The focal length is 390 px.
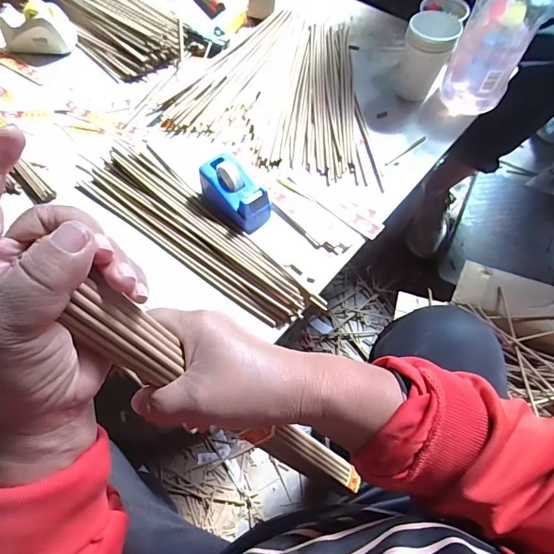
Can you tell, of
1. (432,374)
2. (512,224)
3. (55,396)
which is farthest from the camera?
(512,224)

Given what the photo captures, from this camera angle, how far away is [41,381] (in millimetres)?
160

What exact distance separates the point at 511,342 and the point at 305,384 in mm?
590

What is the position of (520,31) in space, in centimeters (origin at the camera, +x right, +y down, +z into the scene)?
(33.5, -33.5, 59.8)

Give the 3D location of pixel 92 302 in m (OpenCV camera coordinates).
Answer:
(-0.085, 0.012, 0.175)

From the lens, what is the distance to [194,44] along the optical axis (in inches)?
28.74

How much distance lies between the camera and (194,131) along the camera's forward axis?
622mm

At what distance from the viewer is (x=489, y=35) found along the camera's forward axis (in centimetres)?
59.5

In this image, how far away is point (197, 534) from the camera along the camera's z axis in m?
0.409

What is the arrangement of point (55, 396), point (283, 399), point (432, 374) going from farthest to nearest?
point (432, 374) > point (283, 399) > point (55, 396)

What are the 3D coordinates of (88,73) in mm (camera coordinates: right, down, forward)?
(-325, -345, 687)

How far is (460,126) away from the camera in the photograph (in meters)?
0.659

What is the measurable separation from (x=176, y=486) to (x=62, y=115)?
2.278 ft

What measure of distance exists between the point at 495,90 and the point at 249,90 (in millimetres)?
378

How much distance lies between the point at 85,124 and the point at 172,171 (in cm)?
18.0

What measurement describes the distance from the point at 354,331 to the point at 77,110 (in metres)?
0.705

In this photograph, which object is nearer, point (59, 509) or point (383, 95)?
point (59, 509)

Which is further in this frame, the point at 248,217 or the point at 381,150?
the point at 381,150

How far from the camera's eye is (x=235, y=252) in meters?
0.501

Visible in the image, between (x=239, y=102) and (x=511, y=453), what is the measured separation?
60.2 centimetres

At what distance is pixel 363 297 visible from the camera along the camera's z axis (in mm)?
975

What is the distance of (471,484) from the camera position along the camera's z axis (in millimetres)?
229

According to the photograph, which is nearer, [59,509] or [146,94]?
[59,509]
